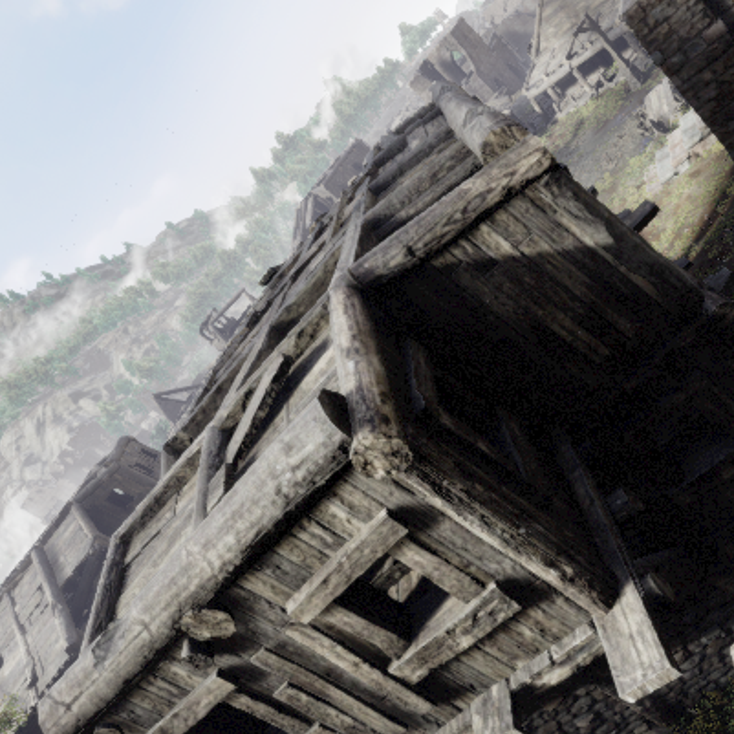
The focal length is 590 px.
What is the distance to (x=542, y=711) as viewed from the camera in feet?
29.1

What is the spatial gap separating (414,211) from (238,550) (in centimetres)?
481

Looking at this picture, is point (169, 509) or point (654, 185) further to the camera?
point (654, 185)

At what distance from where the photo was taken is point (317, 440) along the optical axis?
4299 mm

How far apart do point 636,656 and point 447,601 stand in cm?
158

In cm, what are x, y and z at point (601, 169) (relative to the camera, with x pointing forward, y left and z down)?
(2749, -1163, -977)

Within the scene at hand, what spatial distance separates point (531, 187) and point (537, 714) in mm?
7953

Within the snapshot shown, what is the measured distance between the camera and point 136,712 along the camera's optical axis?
5855mm

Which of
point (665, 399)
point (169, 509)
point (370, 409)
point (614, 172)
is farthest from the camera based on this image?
point (614, 172)

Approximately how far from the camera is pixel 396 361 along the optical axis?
218 inches

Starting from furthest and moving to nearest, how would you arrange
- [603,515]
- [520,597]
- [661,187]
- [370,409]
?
[661,187], [603,515], [520,597], [370,409]

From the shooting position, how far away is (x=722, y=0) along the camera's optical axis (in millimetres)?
10722

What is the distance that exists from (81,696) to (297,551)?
103 inches

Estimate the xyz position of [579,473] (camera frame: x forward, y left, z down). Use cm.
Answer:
(595, -225, 111)

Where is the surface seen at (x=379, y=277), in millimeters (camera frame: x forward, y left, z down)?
(6108, -166, -940)

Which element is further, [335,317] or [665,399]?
[665,399]

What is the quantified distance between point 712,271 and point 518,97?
123ft

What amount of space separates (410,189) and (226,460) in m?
4.20

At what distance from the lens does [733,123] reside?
11.9 metres

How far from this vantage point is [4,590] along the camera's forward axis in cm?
2766

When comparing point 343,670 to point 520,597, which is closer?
point 520,597

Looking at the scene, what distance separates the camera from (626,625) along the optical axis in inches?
180

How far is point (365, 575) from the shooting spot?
26.6 feet
